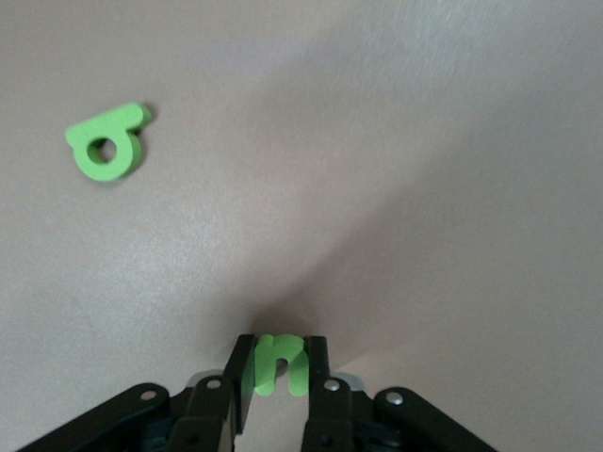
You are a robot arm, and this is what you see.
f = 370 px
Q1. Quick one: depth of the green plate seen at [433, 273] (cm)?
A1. There isn't a green plate in this view.

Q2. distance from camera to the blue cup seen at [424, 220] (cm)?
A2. The camera can't see the blue cup from here.

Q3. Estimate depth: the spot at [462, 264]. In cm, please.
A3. approx. 15.5 centimeters

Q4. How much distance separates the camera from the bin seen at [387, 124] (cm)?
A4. I'd need a view that shows the bin, and this one doesn't.

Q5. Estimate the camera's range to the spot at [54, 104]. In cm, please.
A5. approx. 14.6 centimeters

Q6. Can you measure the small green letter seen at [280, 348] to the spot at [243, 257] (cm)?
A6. approx. 4.1 centimeters

